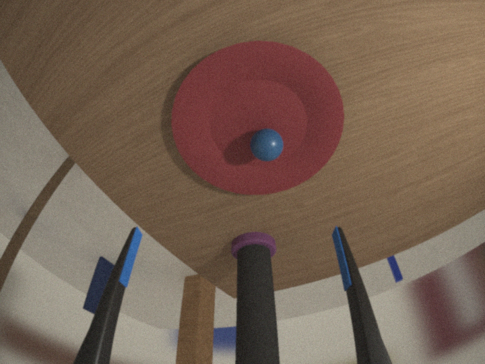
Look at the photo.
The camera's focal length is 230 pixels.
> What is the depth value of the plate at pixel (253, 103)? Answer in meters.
0.256 m
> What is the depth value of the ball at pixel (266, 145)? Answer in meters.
0.252 m
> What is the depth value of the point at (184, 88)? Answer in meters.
0.232 m
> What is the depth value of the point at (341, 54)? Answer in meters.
0.217 m
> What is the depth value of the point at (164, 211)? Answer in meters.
0.385 m
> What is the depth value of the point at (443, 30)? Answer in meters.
0.171 m
